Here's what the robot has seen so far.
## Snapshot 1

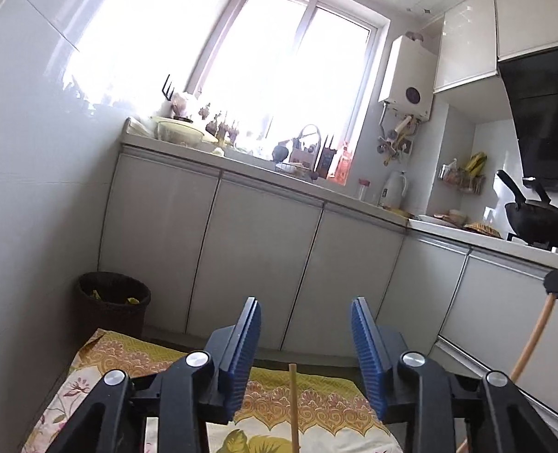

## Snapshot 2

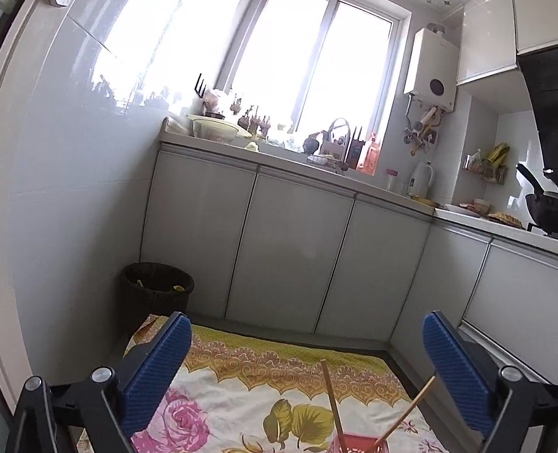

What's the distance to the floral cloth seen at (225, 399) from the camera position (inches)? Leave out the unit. 17.1
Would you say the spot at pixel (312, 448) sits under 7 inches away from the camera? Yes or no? No.
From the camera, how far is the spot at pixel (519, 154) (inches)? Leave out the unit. 46.2
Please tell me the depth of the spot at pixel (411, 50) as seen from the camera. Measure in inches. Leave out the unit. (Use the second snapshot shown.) 60.3
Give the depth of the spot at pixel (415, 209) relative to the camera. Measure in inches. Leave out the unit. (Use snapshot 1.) 59.9
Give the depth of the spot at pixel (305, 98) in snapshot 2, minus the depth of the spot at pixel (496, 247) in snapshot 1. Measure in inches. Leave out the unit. 39.8
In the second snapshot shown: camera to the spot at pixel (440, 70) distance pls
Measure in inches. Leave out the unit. 55.6
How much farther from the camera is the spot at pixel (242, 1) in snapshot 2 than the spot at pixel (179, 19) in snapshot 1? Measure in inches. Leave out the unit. 17.3
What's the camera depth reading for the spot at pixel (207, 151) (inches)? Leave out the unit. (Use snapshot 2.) 40.5
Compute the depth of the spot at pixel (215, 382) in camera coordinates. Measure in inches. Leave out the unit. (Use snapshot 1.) 2.7
